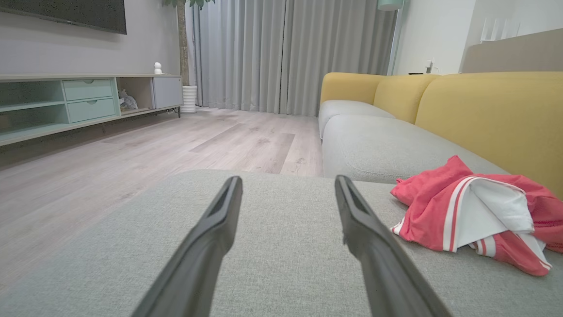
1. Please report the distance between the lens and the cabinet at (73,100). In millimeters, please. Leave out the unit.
1634
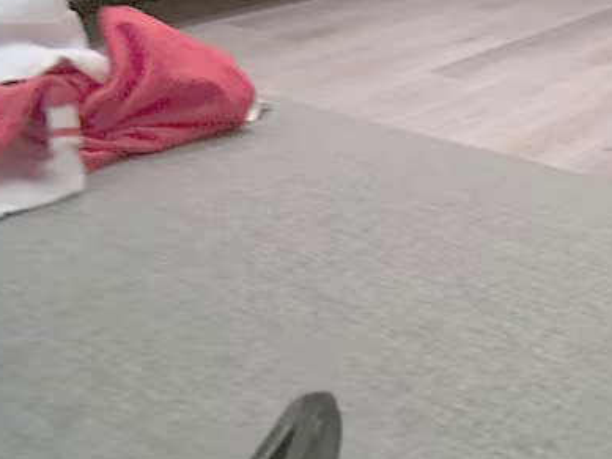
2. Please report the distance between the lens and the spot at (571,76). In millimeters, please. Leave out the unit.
1789
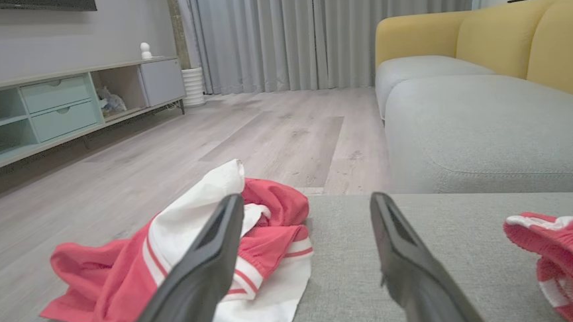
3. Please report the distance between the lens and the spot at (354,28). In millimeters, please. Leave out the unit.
3411
